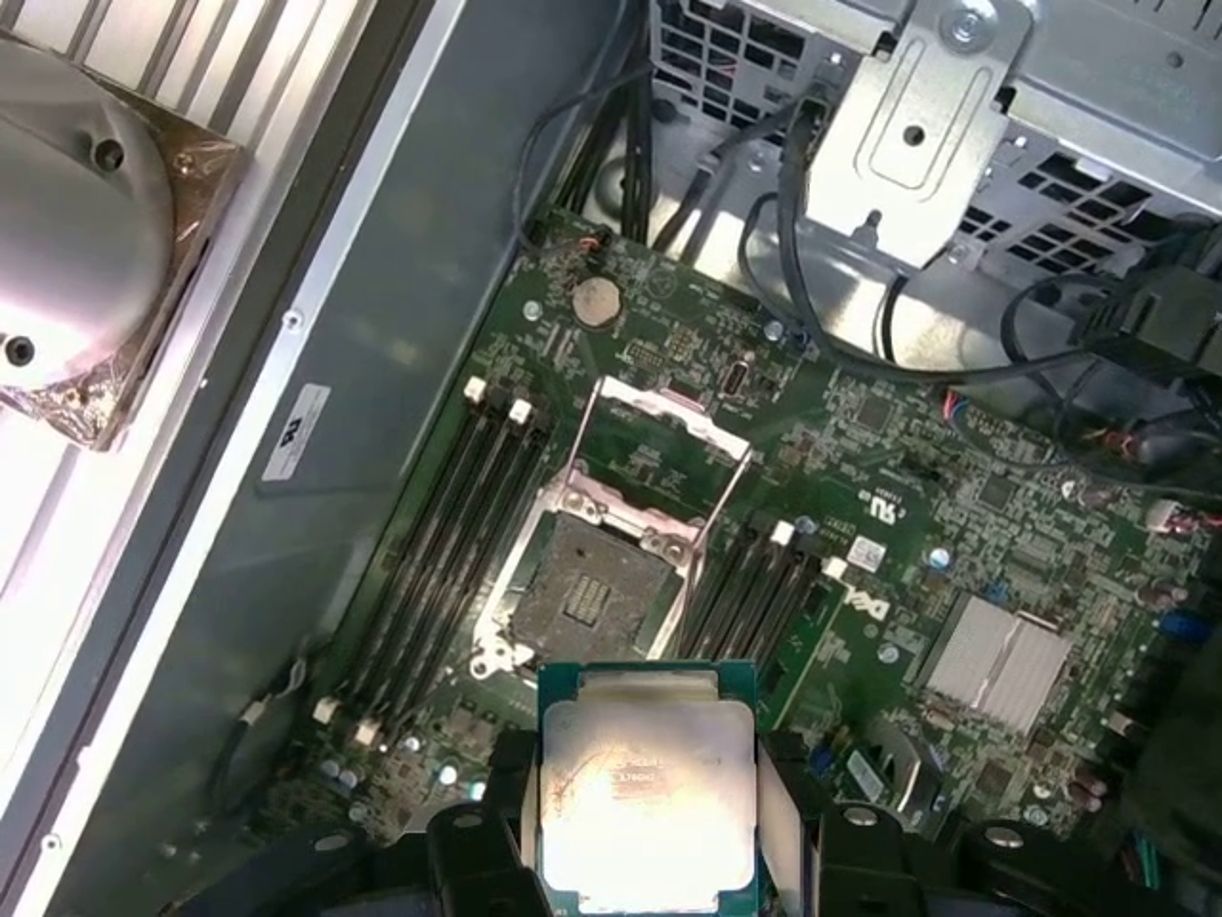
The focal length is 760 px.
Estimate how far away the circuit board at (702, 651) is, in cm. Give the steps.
Actual size ~ 30.7 cm
Endpoints: (396, 510), (1076, 823)
Size in pixels = sqrt((1076 - 396)**2 + (823 - 510)**2) = 749 px
Distance from the camera = focal length * actual size / size in pixels = 760 * 30.7 / 749 = 31.2 cm
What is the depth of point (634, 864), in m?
0.146
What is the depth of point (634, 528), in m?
0.312
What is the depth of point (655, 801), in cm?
14.5
